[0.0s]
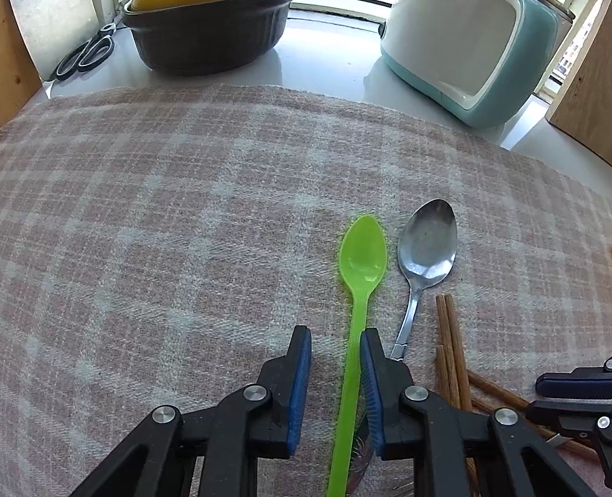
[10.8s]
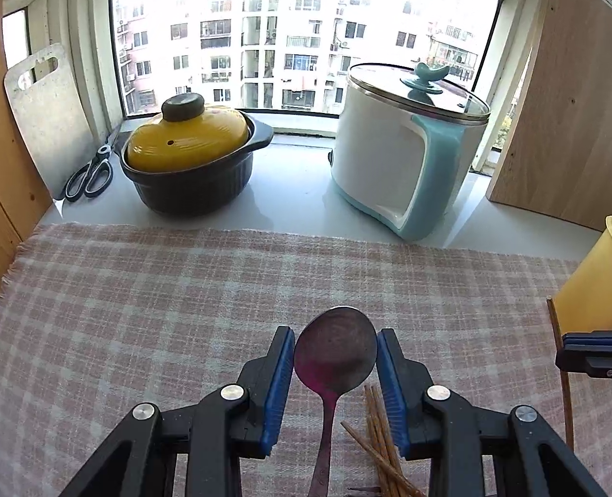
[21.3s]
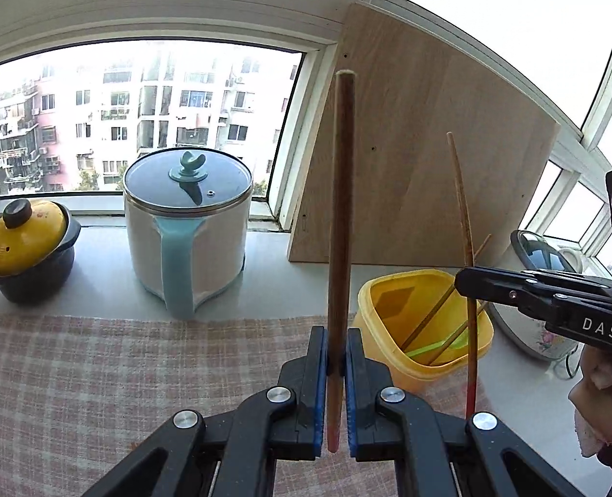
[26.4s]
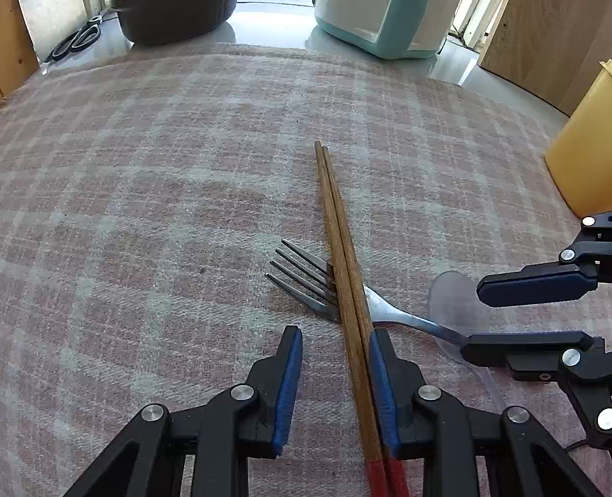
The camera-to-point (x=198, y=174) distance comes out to seventeen centimetres.
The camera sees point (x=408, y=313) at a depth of fourteen centimetres.
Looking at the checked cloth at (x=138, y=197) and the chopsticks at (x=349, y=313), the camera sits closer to the chopsticks.
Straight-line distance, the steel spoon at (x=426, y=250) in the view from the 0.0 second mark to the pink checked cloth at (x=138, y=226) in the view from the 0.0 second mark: sixteen centimetres.
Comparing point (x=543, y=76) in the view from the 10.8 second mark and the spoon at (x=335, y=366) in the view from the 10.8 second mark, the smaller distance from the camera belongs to the spoon at (x=335, y=366) in the view from the 10.8 second mark.
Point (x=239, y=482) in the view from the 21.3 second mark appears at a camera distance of five centimetres.
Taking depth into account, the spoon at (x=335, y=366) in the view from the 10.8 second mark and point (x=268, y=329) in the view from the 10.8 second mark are fourteen centimetres apart.
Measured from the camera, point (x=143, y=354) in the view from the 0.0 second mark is twelve centimetres away.
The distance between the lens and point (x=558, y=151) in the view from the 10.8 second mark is thirty-two centimetres.
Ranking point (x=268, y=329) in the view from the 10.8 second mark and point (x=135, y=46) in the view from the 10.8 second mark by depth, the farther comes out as point (x=135, y=46) in the view from the 10.8 second mark.
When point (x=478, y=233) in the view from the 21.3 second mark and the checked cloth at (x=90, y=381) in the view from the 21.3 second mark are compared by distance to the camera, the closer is the checked cloth at (x=90, y=381) in the view from the 21.3 second mark.
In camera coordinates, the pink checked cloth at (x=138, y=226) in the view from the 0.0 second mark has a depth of fifteen centimetres.
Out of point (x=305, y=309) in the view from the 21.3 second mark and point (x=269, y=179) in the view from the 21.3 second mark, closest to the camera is point (x=305, y=309) in the view from the 21.3 second mark.
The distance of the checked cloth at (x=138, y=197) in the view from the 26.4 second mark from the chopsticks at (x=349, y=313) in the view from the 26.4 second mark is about fourteen centimetres.
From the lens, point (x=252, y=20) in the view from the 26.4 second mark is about thirty centimetres away.
